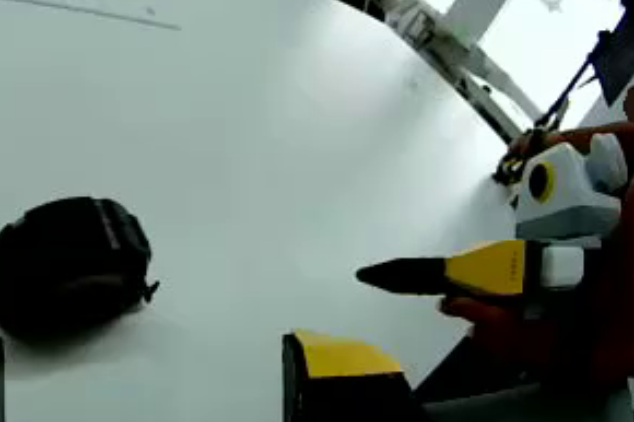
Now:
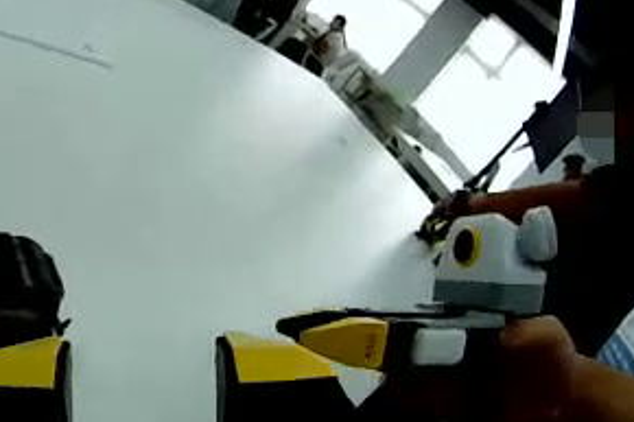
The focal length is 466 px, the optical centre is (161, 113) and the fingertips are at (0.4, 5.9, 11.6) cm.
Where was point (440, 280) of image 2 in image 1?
[521, 223]
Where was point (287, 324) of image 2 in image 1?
[368, 273]
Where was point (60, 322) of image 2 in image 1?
[147, 286]
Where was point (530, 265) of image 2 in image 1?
[602, 191]
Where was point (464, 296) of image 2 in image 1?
[545, 230]
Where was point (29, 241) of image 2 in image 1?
[113, 203]
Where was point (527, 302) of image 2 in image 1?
[606, 224]
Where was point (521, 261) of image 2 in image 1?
[593, 185]
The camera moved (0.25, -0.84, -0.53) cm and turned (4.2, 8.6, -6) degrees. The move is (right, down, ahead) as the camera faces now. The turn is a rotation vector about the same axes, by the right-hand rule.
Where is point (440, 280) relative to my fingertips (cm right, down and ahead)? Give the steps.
Match in image 1: (521, 223)
Lens distortion: too large to triangulate
Estimated depth: about 26.8 cm
Right of the camera: about 19.6 cm
Down from the camera: about 11.7 cm
From the fingertips = (right, down, depth) - fingertips = (19.6, 11.7, 26.8) - (0.4, 5.9, 11.6) = (19.2, 5.8, 15.2) cm
Would the fingertips close on that exact spot? no
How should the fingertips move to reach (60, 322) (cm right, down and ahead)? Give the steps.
Match in image 1: (147, 286)
Lens distortion: too large to triangulate
Estimated depth: about 30.0 cm
Right of the camera: about -7.1 cm
Down from the camera: about 14.7 cm
From the fingertips = (right, down, depth) - fingertips = (-7.1, 14.7, 30.0) - (0.4, 5.9, 11.6) = (-7.5, 8.8, 18.4) cm
Would the fingertips close on that exact spot? no
